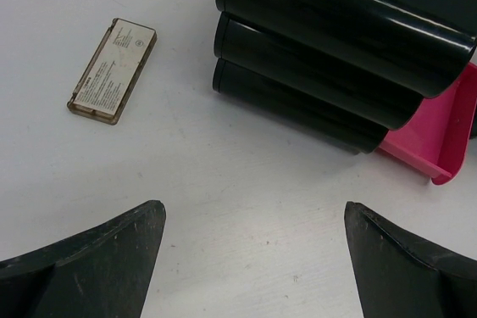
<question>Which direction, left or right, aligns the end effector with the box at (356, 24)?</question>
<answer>right</answer>
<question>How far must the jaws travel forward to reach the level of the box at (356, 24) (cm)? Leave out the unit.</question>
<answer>15.3</answer>
